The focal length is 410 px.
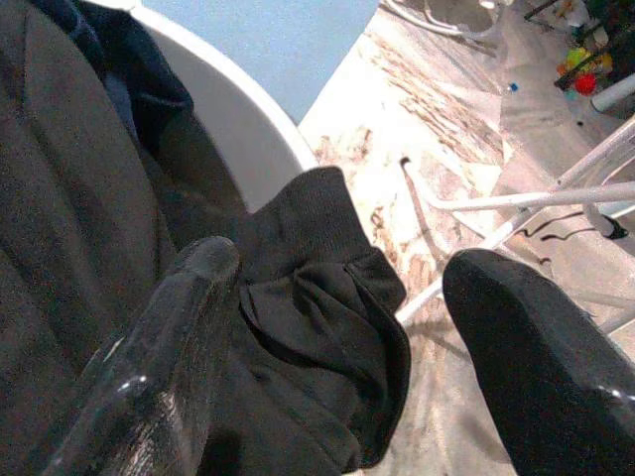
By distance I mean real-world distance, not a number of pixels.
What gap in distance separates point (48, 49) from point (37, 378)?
0.123 meters

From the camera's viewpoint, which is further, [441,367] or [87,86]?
[441,367]

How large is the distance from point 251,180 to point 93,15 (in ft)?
0.389

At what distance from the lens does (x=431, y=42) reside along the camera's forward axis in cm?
126.7

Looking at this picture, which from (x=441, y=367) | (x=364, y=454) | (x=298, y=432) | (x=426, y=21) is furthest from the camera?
(x=426, y=21)

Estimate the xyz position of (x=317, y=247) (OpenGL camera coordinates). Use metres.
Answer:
(-0.001, -0.003, -0.200)

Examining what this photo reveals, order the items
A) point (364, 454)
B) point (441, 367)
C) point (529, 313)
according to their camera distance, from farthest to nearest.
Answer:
point (441, 367), point (364, 454), point (529, 313)

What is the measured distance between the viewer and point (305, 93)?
0.333 metres

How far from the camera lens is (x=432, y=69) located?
121.7 cm

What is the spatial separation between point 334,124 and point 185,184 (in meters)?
0.757

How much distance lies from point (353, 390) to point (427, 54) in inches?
50.01

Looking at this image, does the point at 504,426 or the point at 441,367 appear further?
the point at 441,367

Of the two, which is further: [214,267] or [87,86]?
[87,86]

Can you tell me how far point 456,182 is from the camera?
1.097 metres

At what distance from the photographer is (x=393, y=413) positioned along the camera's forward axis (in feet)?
0.668

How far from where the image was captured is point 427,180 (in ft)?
3.463

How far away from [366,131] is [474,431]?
0.733m

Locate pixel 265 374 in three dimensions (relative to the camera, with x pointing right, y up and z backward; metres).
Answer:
(-0.024, -0.058, -0.177)

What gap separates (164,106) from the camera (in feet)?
0.801

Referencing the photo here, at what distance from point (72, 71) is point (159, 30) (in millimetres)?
79

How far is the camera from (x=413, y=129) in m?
1.088

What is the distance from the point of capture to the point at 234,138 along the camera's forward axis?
0.254 m

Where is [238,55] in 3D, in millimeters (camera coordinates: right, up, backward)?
(-57, 133, -285)
